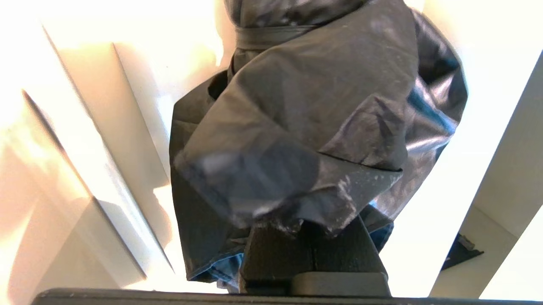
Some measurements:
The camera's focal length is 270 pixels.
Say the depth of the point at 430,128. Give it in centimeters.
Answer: 11.9 centimeters
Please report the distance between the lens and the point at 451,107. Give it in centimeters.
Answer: 12.8 centimeters
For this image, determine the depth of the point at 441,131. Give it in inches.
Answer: 4.7 inches
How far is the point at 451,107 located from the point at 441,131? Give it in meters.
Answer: 0.017 meters
